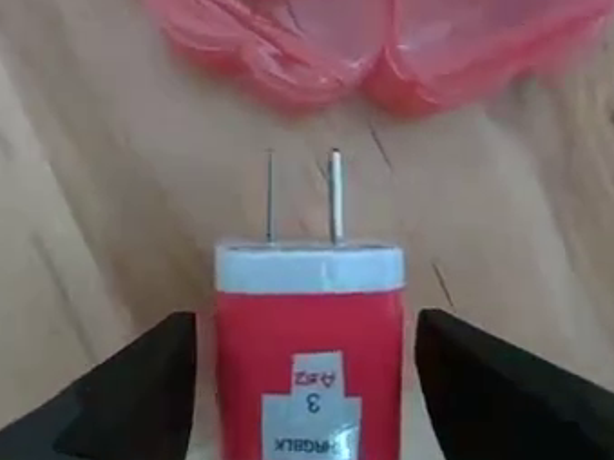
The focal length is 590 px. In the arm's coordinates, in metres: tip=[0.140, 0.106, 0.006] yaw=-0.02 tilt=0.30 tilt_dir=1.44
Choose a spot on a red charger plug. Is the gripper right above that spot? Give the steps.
Red charger plug: at (312, 373)
Where the gripper would land: (308, 329)
Offset right in the image ≈ -0.002 m
Offset up in the image ≈ -0.004 m
Image right, in the arm's axes = (cos(yaw), sin(yaw)) = (cos(-0.02), sin(-0.02)) = (1.000, -0.020)
Image up, in the arm's axes = (-sin(yaw), cos(yaw)) = (0.020, 1.000)
Move = offset right × image right + offset up × image up = -0.002 × (1.000, -0.020) + (-0.004) × (0.020, 1.000) = (-0.002, -0.004) m
Target = tip + move = (0.140, 0.106) + (-0.002, -0.004) = (0.138, 0.102) m
Distance to move = √((-0.002)² + (-0.004)²) = 0.004 m
Lined up (within 0.02 m)? 0.004 < 0.02, so yes
